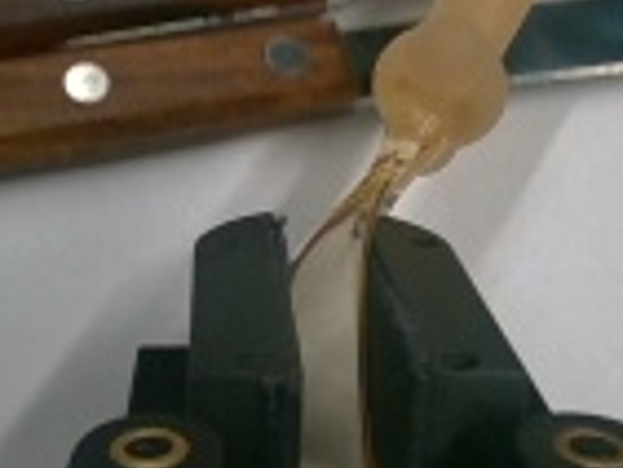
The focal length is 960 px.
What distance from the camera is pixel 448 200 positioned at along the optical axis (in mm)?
139

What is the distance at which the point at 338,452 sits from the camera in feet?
0.302

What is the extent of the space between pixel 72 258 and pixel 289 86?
37mm

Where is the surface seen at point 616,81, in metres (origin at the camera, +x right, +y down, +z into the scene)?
(0.047, -0.024, 0.153)

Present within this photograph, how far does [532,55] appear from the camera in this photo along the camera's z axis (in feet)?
0.480

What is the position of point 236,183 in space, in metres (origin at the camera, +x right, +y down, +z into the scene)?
(-0.011, -0.007, 0.135)

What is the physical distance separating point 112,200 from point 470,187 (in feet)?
0.167

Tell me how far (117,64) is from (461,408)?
0.242 ft

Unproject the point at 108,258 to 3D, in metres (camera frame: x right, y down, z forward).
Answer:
(-0.027, 0.003, 0.127)

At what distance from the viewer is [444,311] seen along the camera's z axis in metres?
0.087

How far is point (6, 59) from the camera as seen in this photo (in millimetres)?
131

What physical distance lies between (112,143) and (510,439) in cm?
7.4

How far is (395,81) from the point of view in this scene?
103 millimetres

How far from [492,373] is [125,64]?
0.073 m

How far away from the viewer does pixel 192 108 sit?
0.129 metres

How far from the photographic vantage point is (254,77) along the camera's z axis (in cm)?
13.1

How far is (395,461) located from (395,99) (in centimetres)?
3.9

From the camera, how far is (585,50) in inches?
5.85
